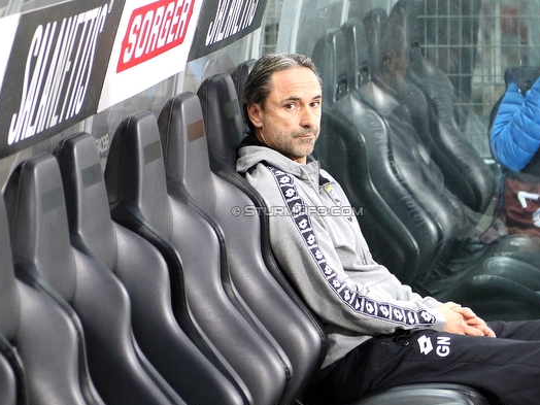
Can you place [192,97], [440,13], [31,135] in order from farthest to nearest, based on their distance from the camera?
[440,13] > [192,97] > [31,135]

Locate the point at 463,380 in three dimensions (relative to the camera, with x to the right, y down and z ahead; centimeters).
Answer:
(45, 41, 624)

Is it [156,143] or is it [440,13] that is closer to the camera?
[156,143]

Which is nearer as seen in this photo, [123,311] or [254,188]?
[123,311]

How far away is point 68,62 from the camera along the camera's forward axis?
5056mm

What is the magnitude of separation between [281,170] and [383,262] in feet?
3.65

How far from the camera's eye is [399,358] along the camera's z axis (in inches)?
249

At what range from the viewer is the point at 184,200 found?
5811 millimetres

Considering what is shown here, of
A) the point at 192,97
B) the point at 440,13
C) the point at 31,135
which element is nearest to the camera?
the point at 31,135

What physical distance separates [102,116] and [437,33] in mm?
1713

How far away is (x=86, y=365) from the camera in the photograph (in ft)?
15.1

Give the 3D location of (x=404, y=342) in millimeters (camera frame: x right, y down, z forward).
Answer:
(319, 332, 6379)

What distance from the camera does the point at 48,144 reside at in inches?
206

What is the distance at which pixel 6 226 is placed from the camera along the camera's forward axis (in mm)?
4313

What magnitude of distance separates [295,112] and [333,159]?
0.92 m

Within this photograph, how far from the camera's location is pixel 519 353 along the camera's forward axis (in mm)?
6259

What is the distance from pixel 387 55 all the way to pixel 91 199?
2442 mm

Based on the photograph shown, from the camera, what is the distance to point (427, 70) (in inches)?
287

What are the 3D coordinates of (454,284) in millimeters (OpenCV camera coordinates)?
(513, 229, 7463)

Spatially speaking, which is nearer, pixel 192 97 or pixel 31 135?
pixel 31 135

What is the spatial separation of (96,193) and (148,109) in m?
1.13

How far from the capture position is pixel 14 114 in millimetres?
4685

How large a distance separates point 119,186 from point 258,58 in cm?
215
